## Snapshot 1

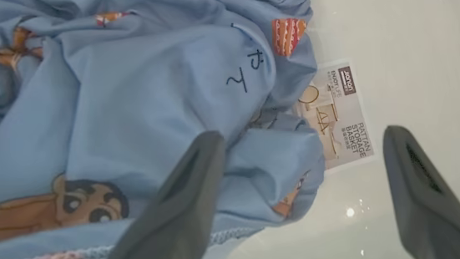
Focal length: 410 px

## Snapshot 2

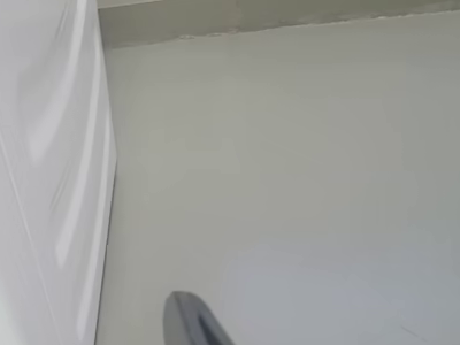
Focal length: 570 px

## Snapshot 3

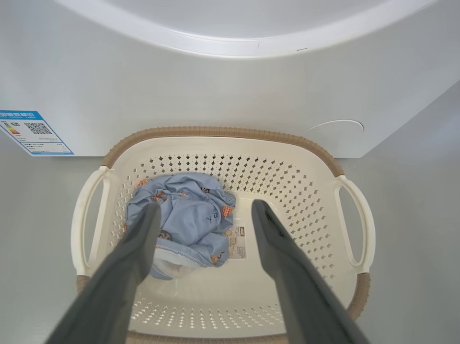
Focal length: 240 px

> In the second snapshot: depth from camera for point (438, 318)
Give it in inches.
21.5
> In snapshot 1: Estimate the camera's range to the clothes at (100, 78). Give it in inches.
5.9
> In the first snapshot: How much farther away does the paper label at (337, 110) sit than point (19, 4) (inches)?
1.9
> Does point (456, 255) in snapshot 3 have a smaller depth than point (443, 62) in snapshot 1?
no
